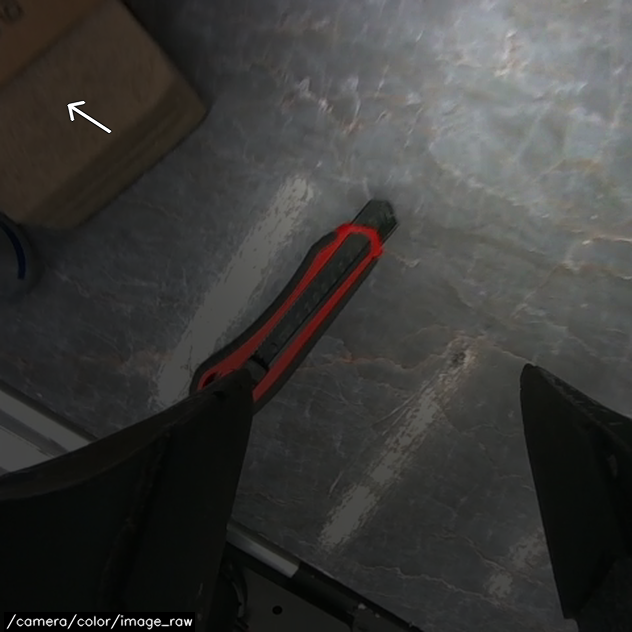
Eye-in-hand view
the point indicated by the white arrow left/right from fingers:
left by 13.4 cm
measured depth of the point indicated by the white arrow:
21.6 cm
